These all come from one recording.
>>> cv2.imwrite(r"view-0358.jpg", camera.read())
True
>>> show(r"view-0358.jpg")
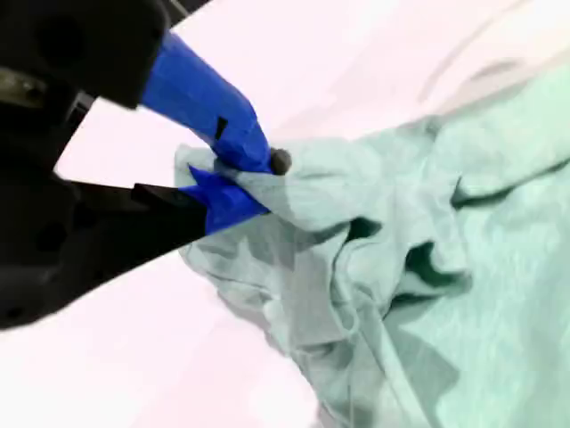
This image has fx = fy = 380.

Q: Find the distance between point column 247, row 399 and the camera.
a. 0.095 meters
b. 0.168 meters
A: b.
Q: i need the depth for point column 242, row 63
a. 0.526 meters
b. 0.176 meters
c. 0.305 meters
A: c.
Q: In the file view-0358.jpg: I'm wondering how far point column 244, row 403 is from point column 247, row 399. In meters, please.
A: 0.003 meters.
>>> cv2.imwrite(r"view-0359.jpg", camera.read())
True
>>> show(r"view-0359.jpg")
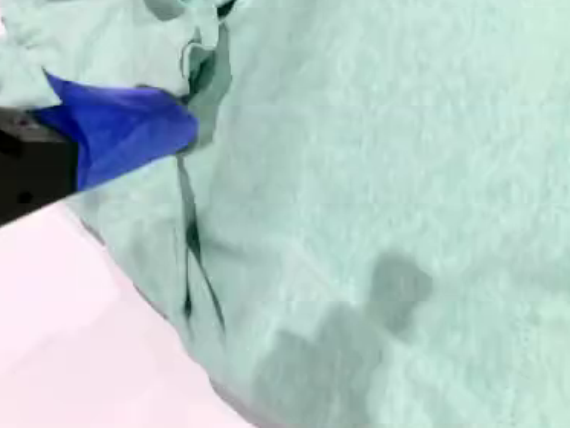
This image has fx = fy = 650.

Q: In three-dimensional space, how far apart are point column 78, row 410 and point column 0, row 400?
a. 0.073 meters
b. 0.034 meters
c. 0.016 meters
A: b.
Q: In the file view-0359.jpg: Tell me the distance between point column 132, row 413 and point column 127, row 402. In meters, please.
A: 0.004 meters.
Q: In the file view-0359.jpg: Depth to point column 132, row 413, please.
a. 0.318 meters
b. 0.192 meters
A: b.
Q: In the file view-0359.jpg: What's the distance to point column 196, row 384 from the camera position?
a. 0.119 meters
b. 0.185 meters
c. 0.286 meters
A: b.
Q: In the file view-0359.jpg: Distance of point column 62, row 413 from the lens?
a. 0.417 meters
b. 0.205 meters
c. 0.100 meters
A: b.
